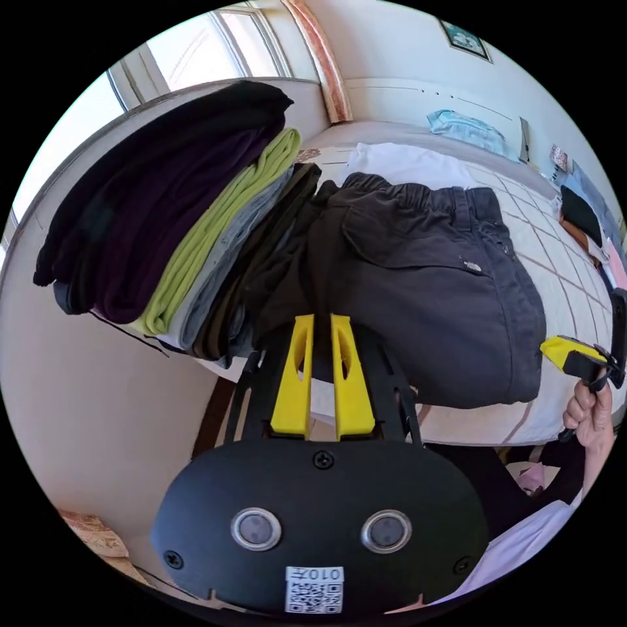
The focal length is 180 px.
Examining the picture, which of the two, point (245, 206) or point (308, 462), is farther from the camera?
point (245, 206)

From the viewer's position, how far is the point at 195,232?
153 millimetres

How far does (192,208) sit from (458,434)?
42.7cm

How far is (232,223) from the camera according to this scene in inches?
7.26

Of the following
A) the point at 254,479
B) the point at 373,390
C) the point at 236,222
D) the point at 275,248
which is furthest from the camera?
the point at 275,248

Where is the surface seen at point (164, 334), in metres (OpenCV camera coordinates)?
(-0.150, 0.014, 0.146)

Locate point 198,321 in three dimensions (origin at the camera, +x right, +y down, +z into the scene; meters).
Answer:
(-0.127, 0.002, 0.176)

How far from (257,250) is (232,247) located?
1.61 inches

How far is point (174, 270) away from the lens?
0.141 m

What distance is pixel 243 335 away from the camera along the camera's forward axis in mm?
214

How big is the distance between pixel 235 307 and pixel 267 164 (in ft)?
0.730

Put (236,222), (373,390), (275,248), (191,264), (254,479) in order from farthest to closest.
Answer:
(275,248)
(236,222)
(191,264)
(373,390)
(254,479)

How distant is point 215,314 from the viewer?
18.9 centimetres

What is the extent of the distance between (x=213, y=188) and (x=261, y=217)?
79 mm

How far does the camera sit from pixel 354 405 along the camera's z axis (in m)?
0.069

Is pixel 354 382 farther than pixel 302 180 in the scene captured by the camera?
No

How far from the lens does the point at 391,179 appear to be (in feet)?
0.875

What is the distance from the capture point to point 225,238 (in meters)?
0.180

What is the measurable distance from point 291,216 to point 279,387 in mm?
251

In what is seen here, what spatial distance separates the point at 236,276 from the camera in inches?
8.25

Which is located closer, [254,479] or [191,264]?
[254,479]

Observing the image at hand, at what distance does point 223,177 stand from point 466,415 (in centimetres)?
42.9

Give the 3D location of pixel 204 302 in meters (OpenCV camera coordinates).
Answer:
(-0.122, -0.019, 0.180)
